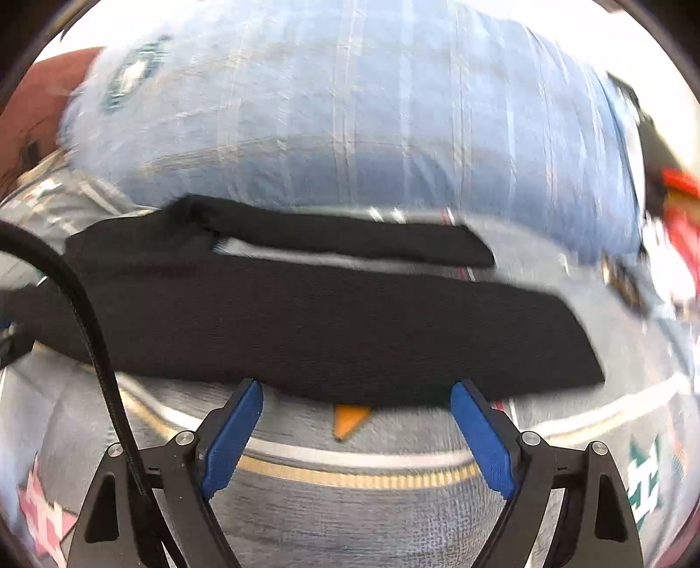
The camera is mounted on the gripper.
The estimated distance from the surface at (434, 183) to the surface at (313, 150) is 0.164m.
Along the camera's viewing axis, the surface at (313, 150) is 0.299m out.
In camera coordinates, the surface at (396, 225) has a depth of 0.281m.
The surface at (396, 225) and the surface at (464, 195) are 0.133m apart.
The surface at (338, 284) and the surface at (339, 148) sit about 0.214m from each other.
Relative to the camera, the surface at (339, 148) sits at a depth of 0.299m.
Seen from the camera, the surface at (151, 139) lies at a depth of 0.265m.
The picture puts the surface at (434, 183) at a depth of 0.320m.
